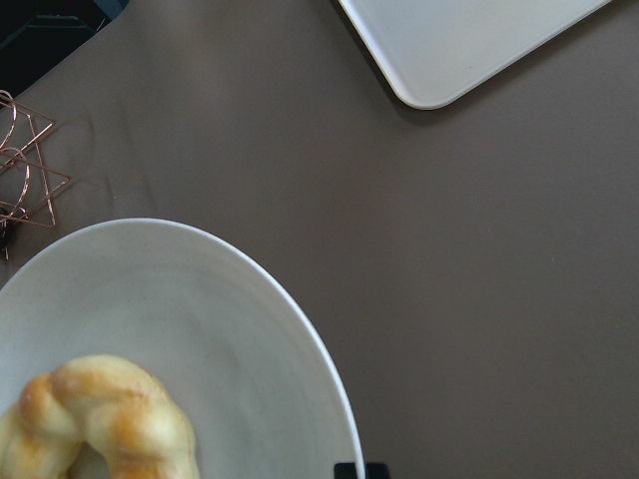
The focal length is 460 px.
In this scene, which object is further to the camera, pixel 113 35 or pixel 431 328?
pixel 113 35

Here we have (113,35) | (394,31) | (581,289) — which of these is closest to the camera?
(581,289)

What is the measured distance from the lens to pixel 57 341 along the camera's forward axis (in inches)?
8.17

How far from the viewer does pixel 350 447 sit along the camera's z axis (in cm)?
15.4

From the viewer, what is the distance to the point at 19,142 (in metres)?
0.59

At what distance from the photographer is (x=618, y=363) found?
0.31m

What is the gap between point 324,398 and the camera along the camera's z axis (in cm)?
16.4

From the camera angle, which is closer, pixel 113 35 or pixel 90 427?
pixel 90 427

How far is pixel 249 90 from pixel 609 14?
1.044ft

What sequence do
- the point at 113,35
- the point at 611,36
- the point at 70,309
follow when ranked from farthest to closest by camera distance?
the point at 113,35 > the point at 611,36 > the point at 70,309

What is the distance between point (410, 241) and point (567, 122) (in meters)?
0.15

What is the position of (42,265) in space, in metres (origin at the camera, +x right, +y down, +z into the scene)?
(-0.119, 0.012, 0.198)

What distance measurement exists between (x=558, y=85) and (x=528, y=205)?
9.7 cm

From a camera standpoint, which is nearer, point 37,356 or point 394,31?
point 37,356

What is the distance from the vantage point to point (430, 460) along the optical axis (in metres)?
0.34

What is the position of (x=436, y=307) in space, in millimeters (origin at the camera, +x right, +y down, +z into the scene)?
(91, 55, 362)

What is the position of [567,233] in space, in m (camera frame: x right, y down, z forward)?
(0.180, -0.004, 0.337)

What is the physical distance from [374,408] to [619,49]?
1.090ft

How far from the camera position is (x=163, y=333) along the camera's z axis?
0.20 meters

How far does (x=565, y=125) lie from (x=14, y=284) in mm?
368

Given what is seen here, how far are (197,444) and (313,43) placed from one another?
0.38 metres

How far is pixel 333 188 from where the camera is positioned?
41.5cm

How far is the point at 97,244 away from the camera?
0.637 feet
